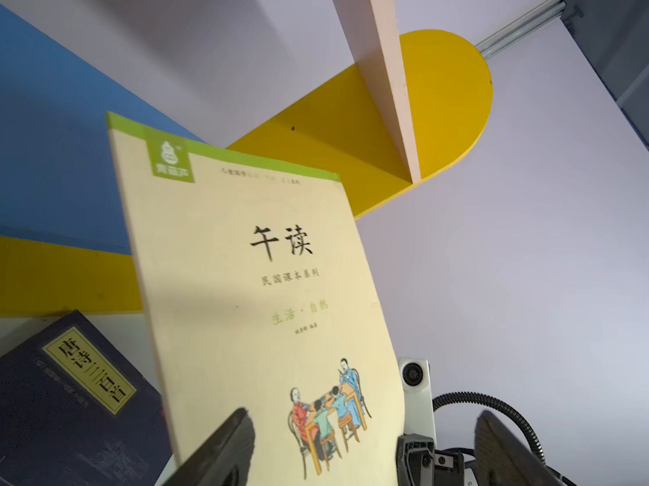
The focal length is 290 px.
Q: A crop window is centered on the cream book located at column 270, row 339. To re-center it on the navy book located at column 59, row 429, which way should it slide, right or left?
A: left
Q: To approach the cream book located at column 270, row 339 from the side facing the navy book located at column 59, row 429, do I come in from the right or left, in the camera view?
A: left
Q: If the picture loses rows of pixels from its bottom, does the navy book located at column 59, row 429 outlast the cream book located at column 270, row 339?
A: no
